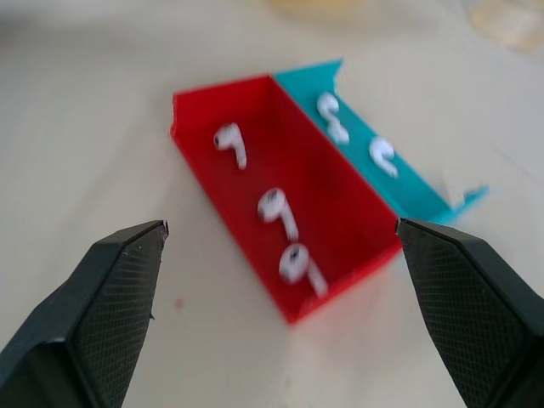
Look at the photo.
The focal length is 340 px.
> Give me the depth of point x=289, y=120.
250 millimetres
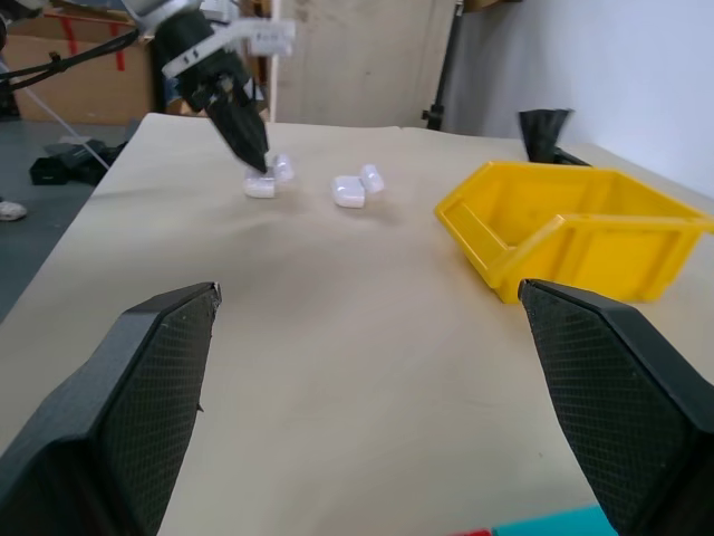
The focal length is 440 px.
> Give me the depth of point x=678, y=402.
58 millimetres
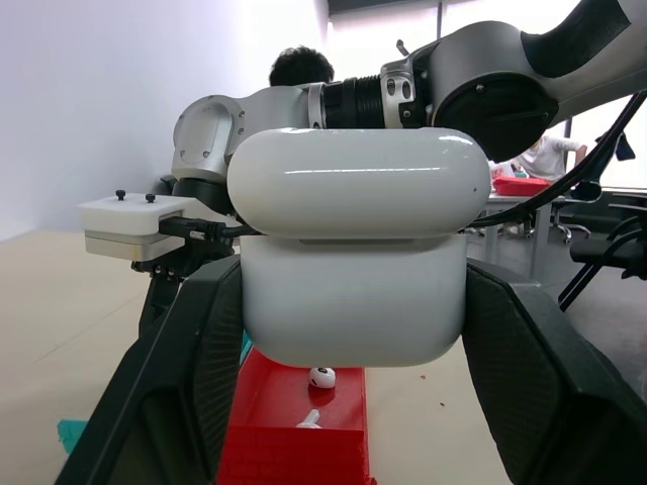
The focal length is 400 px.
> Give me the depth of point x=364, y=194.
76 millimetres
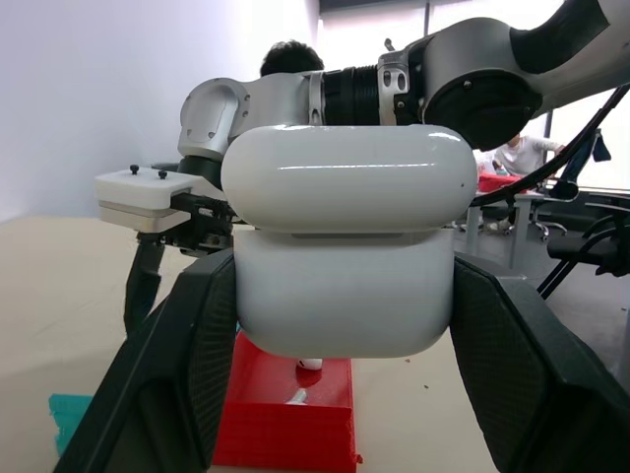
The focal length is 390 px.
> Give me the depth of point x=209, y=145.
259 millimetres
